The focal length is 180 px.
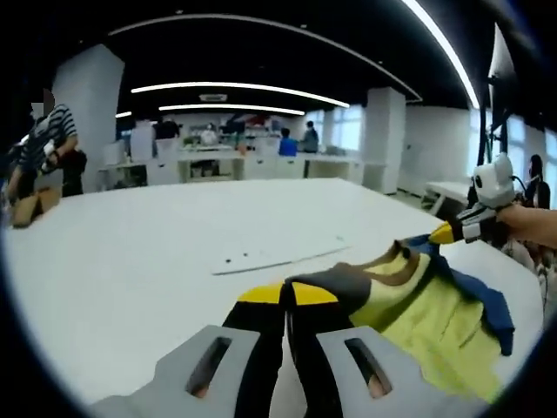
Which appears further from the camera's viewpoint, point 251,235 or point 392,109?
point 392,109

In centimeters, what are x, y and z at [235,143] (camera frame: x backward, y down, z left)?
(-505.7, -182.1, 149.3)

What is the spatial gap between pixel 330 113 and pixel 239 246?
19.371ft

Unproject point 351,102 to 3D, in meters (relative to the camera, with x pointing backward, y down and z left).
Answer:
(-4.406, -2.912, -1.829)

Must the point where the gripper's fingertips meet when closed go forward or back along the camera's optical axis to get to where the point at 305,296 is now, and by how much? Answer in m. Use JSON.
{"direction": "back", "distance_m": 0.032}

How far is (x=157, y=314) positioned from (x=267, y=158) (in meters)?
2.167

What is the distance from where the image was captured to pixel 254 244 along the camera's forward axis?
1.104ft

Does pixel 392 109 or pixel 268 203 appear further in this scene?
pixel 392 109

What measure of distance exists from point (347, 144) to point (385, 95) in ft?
6.125

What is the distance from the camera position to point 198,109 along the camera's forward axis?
4632mm

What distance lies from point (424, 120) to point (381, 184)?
201.3 cm

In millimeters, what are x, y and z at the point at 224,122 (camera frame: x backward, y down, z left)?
(-5065, -2563, 1922)

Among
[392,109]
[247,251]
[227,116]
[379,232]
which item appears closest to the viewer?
[247,251]

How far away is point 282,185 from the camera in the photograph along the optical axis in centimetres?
79.0

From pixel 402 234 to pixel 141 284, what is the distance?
0.550 metres

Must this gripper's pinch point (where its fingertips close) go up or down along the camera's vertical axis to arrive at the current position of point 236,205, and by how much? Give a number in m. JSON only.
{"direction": "up", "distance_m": 0.049}

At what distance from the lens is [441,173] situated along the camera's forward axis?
2.901 metres

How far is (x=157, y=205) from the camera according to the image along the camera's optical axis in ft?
1.544

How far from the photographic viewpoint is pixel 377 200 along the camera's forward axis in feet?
2.163

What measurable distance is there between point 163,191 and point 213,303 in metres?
0.600

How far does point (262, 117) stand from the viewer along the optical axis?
5.201m

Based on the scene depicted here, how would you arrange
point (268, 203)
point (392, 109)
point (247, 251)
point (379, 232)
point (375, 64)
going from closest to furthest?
point (247, 251) < point (379, 232) < point (268, 203) < point (375, 64) < point (392, 109)

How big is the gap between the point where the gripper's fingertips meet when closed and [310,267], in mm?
171

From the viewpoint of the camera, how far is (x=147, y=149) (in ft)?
5.220

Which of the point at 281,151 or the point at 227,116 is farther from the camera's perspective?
the point at 227,116

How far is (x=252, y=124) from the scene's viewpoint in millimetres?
5179

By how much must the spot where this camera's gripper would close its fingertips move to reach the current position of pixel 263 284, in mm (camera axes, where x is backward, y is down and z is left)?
(-116, 60, 30)
